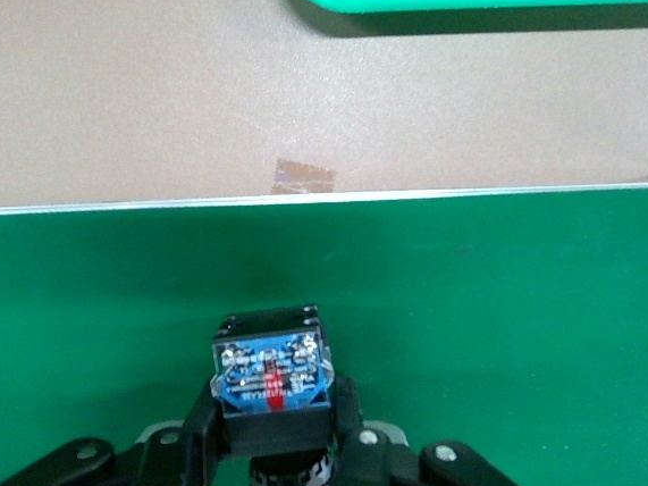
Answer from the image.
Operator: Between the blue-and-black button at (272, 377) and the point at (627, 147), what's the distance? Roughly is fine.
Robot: 21cm
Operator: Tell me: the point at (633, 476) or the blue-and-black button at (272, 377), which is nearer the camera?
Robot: the blue-and-black button at (272, 377)
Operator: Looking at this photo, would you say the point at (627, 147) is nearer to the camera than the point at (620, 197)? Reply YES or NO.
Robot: NO
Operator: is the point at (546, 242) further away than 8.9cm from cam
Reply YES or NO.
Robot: YES
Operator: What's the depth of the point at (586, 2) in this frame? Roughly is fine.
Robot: 19cm
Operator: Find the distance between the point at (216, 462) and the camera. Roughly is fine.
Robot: 14cm
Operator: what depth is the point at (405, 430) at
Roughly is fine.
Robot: 16cm
